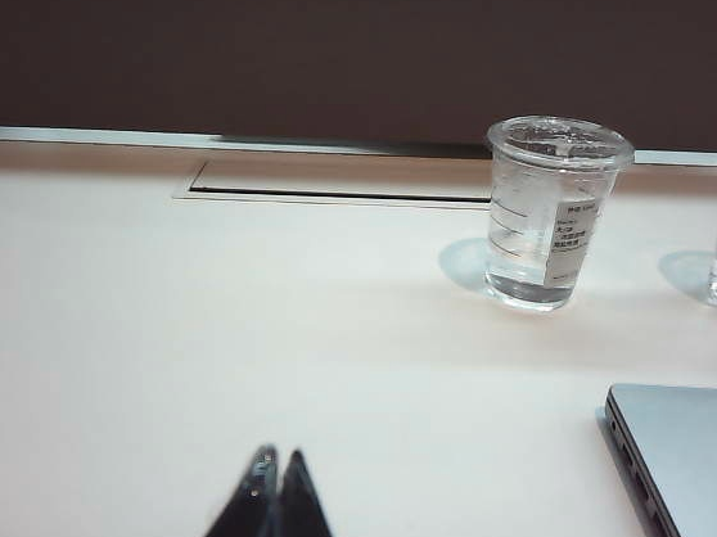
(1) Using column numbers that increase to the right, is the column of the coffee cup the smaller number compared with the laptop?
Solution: yes
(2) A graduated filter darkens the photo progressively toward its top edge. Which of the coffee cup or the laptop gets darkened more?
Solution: the coffee cup
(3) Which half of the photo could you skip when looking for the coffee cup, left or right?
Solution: left
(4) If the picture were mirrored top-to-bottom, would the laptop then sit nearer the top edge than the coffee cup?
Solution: yes
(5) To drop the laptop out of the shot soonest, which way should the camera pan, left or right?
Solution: left
